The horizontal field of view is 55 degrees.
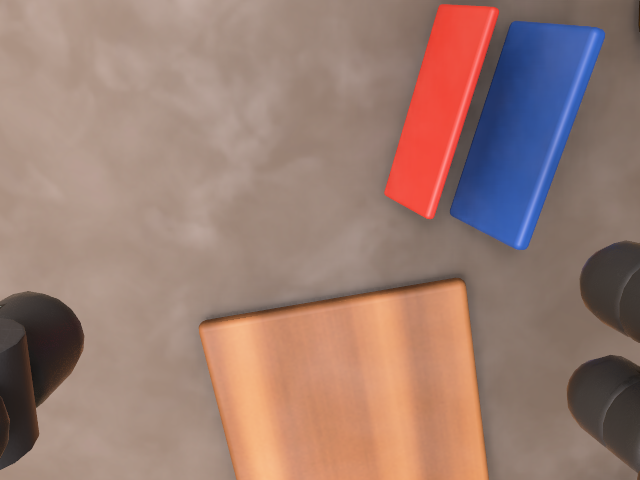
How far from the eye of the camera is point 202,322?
0.317 m

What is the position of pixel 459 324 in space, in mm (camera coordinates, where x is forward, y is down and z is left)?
(313, 43, -72)

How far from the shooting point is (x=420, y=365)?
319 millimetres

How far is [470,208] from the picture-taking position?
28.9cm

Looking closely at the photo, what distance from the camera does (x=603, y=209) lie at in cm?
30.7

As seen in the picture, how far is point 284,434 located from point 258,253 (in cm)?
10.1

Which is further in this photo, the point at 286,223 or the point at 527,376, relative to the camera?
the point at 527,376

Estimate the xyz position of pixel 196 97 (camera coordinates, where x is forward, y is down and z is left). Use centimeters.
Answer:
(29.1, -6.8, 5.9)

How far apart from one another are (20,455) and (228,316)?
0.195 m

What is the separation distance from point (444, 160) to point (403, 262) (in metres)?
0.069

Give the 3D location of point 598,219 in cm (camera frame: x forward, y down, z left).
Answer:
(30.9, -1.0, -14.1)

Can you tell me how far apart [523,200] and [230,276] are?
14.9 centimetres

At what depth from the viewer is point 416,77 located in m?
0.289

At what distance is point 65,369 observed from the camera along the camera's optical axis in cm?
14.1

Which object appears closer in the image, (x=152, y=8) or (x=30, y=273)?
(x=152, y=8)

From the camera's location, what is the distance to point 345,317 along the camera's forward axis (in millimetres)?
312

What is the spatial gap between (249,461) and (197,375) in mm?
56

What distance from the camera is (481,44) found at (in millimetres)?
251

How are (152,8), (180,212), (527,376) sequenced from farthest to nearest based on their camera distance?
(527,376) > (180,212) > (152,8)

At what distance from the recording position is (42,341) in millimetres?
134

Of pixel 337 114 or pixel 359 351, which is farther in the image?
pixel 359 351

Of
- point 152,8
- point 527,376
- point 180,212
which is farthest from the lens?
point 527,376

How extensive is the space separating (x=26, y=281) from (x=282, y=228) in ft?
0.445
